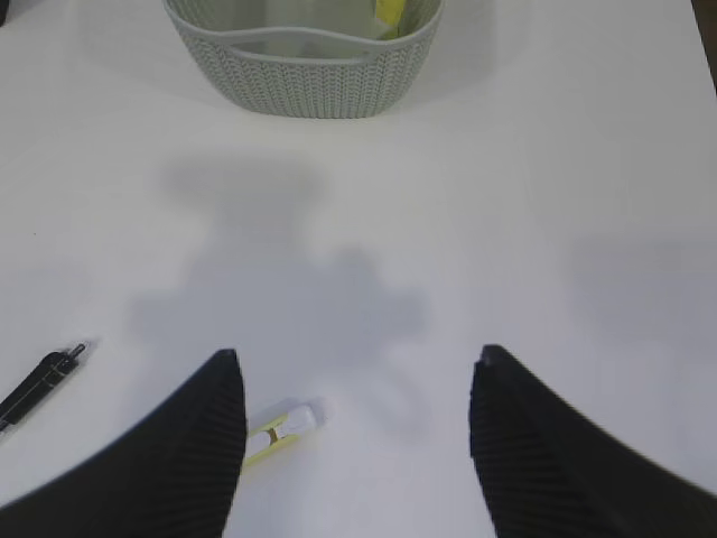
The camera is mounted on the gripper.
> What left/right and up/down correction puts the basket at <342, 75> dead ahead of the jaws in cm?
0.3 cm left and 3.5 cm up in the tool frame.
> Q: in the gripper's frame, how should the end effector translate to align with the black pen at <58, 364> in cm?
15.7 cm left and 10.8 cm down.
> Distance from the jaw tips to the basket along the approach axis in cm?
Around 20.5 cm to go.
> how far ahead of the gripper tips is the black pen at <58, 364> along its axis
(Unit: cm)
About 15.0 cm.
